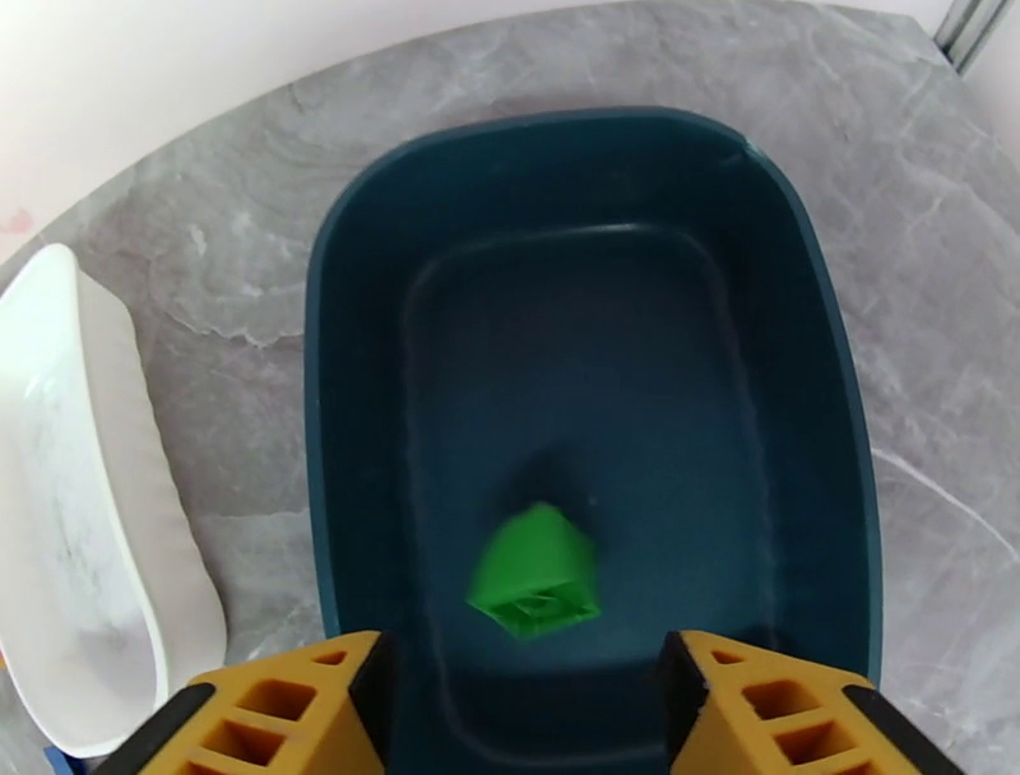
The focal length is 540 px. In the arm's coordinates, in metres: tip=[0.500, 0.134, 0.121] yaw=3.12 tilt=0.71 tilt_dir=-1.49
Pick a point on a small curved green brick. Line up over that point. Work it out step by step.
Small curved green brick: pixel (533, 583)
Spot straight below the gripper: (550, 597)
Gap right in the picture ~ -0.005 m
Gap up in the picture ~ 0.006 m
Picture right, in the arm's axes = (cos(yaw), sin(yaw)) = (cos(3.12), sin(3.12)) = (-1.000, 0.022)
Picture up, in the arm's axes = (-sin(yaw), cos(yaw)) = (-0.022, -1.000)
Move = gap right * picture right + gap up * picture up = -0.005 * (-1.000, 0.022) + 0.006 * (-0.022, -1.000) = (0.005, -0.006) m
Target = tip + move = (0.500, 0.134) + (0.005, -0.006) = (0.505, 0.128) m
Distance to move = sqrt(0.005**2 + (-0.006)**2) = 0.008 m
Lined up before the move (within 0.02 m)? 0.008 < 0.02, so yes
